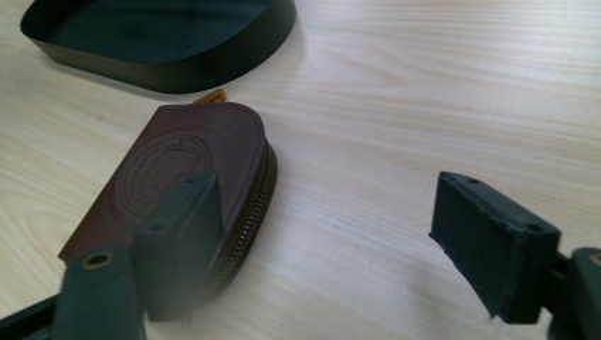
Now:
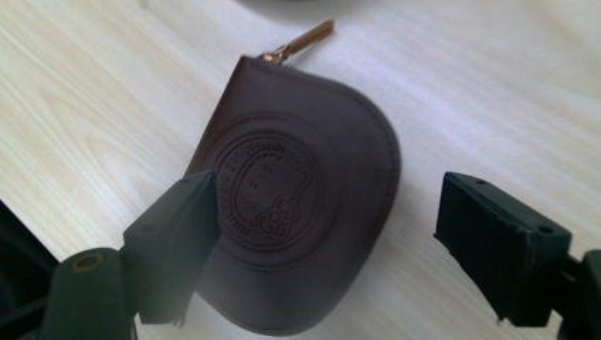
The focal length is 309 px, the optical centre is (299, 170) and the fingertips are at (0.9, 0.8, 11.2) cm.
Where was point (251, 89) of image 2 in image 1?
[163, 120]
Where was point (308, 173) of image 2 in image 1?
[199, 153]
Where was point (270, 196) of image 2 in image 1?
[169, 175]
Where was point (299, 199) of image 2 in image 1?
[192, 170]
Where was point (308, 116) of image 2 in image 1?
[200, 122]
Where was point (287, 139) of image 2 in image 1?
[185, 137]
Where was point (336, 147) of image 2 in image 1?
[219, 133]
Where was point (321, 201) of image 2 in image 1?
[209, 167]
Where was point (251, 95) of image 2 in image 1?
[162, 123]
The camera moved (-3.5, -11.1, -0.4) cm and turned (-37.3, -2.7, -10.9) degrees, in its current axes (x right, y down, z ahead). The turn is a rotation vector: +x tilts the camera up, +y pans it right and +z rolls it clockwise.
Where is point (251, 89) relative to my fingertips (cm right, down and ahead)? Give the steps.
In image 1: (163, 120)
Lens distortion: small
Corrected for the turn = (163, 120) rotated by (37.3, 2.7, 10.9) degrees = (163, -192)
Shift in y = -192 − 89 = -281 px
Pixels from centre = -192 − 170 = -362 px
Depth = (focal length × move down − pixels from centre × move ahead) / shift = (309 × (-11.1) − (-362) × (-0.4)) / (-281) = (-3429.9 − 144.8) / (-281) = -3574.7 / (-281) = 12.7 cm
Right of the camera = (x − centre x) × depth / focal length = (251 − 299) × 12.7 / 309 = -2.0 cm
Down from the camera = (y − centre y) × depth / focal length = (89 − 170) × 12.7 / 309 = -3.3 cm
From the fingertips = (right, down, depth) − fingertips = (-2.0, -3.3, 12.7) − (0.9, 0.8, 11.2) = (-2.9, -4.1, 1.5) cm
Between the fingers? no
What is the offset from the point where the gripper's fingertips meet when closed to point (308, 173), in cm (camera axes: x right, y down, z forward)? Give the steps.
In image 1: (199, 153)
Lens distortion: small
Corrected for the turn = (199, 153) rotated by (37.3, 2.7, 10.9) degrees = (215, -117)
Shift in y = -117 − 173 = -290 px
Pixels from centre = -117 − 170 = -287 px
Depth = (focal length × move down − pixels from centre × move ahead) / shift = (309 × (-11.1) − (-287) × (-0.4)) / (-290) = (-3429.9 − 114.8) / (-290) = -3544.7 / (-290) = 12.2 cm
Right of the camera = (x − centre x) × depth / focal length = (308 − 299) × 12.2 / 309 = 0.4 cm
Down from the camera = (y − centre y) × depth / focal length = (173 − 170) × 12.2 / 309 = 0.1 cm
From the fingertips = (right, down, depth) − fingertips = (0.4, 0.1, 12.2) − (0.9, 0.8, 11.2) = (-0.5, -0.7, 1.0) cm
Between the fingers? maybe
